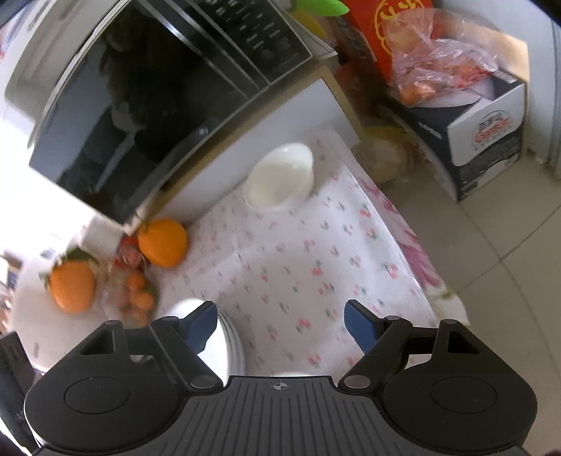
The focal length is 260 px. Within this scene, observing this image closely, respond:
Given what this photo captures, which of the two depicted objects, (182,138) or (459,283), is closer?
(182,138)

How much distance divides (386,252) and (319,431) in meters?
0.234

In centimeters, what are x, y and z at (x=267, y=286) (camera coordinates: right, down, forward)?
(-1.6, 5.5, 32.8)

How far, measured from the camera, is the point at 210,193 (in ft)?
1.592

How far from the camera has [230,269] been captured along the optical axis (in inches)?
14.98

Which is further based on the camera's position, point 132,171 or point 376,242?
point 132,171

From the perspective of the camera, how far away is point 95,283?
1.258 feet

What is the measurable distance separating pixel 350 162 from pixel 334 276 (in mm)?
163

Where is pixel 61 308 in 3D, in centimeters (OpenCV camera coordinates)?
(-43.1, 13.1, 37.0)

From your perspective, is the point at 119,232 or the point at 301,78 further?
the point at 119,232

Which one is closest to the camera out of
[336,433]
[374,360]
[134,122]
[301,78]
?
[336,433]

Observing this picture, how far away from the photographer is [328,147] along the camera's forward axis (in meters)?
0.367

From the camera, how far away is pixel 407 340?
0.077 m

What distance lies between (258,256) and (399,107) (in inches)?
16.70

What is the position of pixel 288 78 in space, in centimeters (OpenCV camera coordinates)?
(1.3, -28.0, 38.5)

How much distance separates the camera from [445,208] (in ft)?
1.725

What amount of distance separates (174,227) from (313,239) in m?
0.271

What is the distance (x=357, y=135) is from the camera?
46.9 cm

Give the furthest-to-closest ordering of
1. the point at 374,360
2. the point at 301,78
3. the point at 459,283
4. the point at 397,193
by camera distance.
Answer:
the point at 397,193 > the point at 459,283 > the point at 301,78 > the point at 374,360

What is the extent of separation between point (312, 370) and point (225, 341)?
0.316ft

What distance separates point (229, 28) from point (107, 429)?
0.371 meters

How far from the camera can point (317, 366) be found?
0.242 m

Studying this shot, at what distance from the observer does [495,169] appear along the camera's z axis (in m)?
0.435
